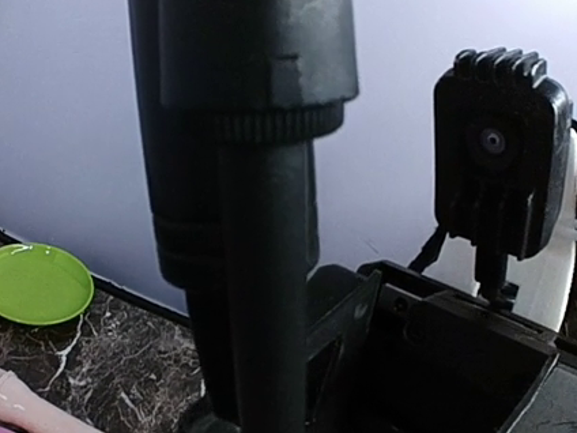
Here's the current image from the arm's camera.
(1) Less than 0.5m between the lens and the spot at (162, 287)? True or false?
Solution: False.
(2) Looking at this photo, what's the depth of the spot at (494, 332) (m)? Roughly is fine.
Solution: 0.13m.
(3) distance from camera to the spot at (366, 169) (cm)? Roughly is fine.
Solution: 55cm.
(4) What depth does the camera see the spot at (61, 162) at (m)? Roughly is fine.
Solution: 0.59m.
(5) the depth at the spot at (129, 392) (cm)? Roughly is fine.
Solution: 45cm.
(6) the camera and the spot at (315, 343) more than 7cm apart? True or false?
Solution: True.
